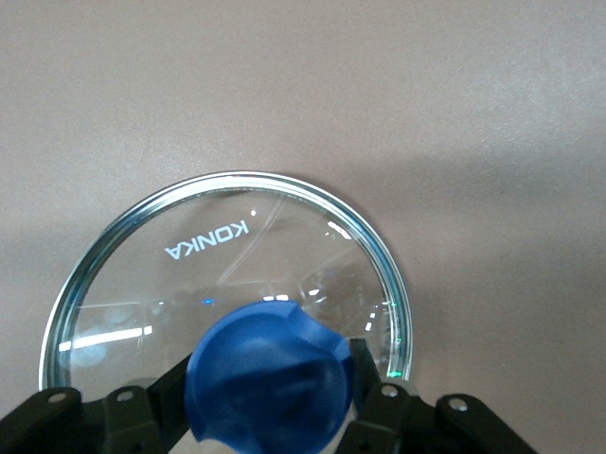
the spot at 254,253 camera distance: 8.1 in
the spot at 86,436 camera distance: 3.9 in
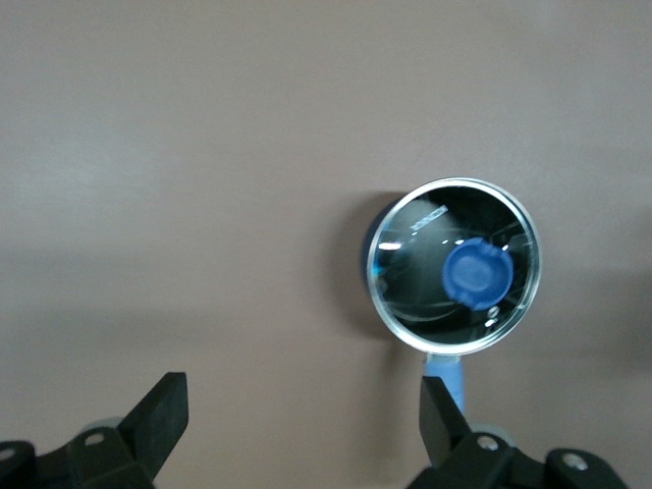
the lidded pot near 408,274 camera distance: 16.9 in
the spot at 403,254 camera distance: 16.8 in
